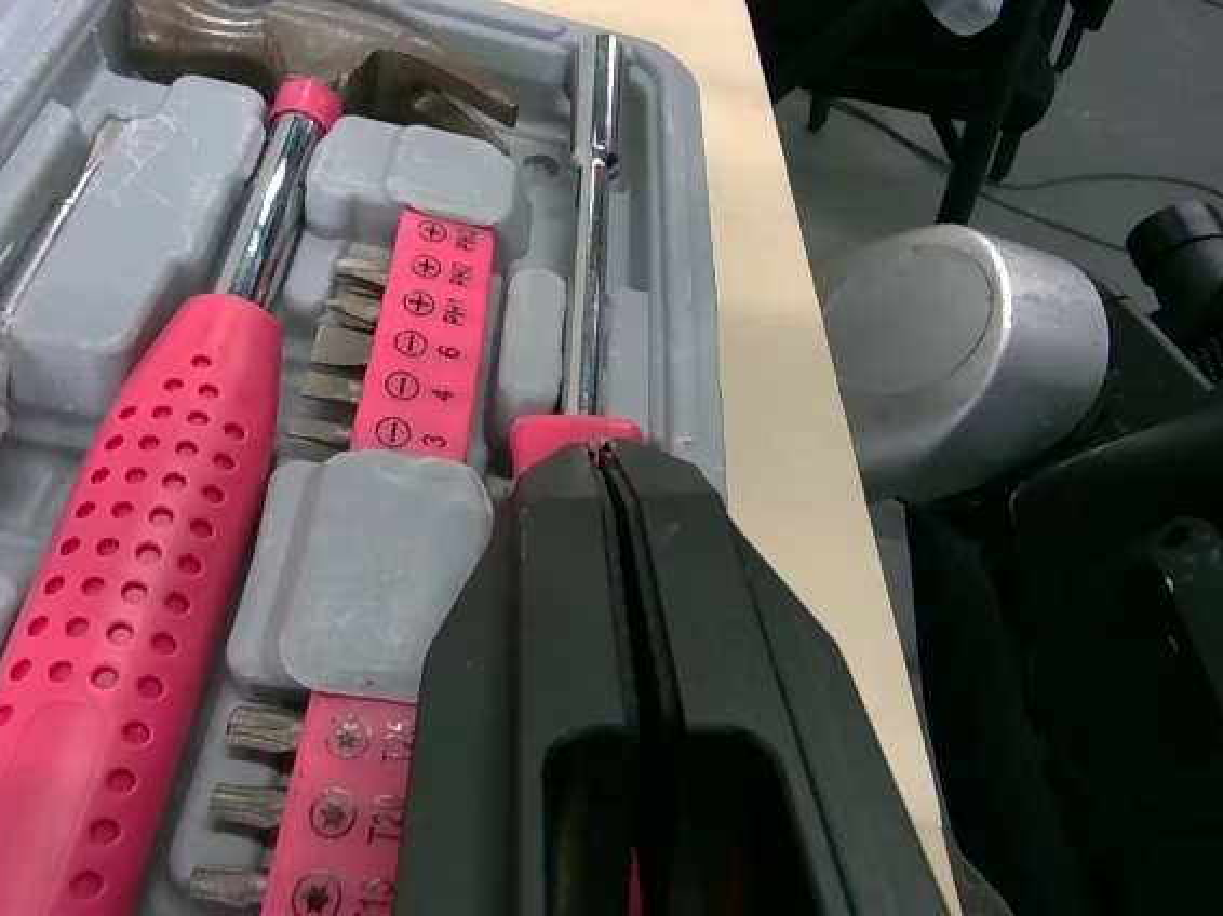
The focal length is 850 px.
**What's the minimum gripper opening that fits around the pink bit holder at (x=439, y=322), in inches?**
0.6 in.

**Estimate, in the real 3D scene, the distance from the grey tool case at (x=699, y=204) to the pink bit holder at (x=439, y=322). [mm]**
59 mm.

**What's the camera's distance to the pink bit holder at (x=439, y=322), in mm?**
123 mm.

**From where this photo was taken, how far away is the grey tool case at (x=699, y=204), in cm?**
15.4 cm.

